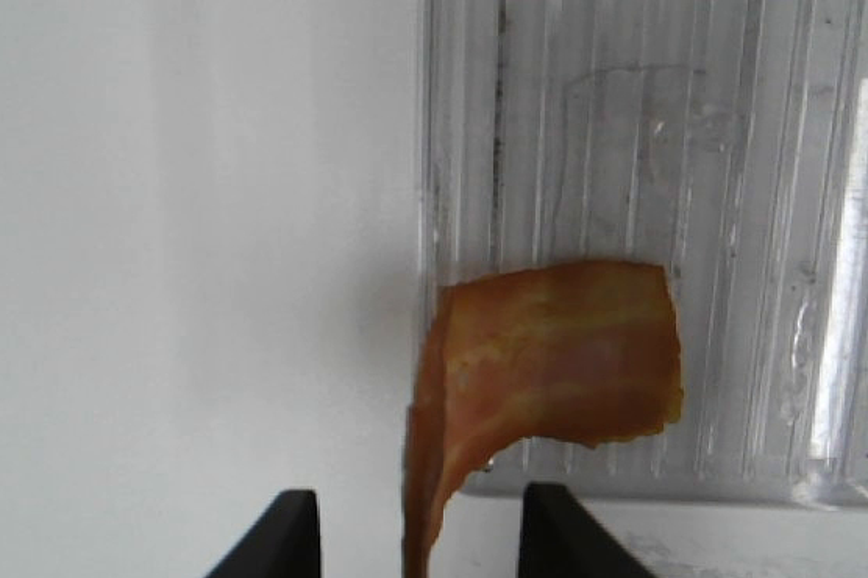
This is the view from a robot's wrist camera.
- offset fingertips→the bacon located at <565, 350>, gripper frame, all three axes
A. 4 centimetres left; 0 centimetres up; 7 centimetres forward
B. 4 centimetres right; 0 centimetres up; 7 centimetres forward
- B
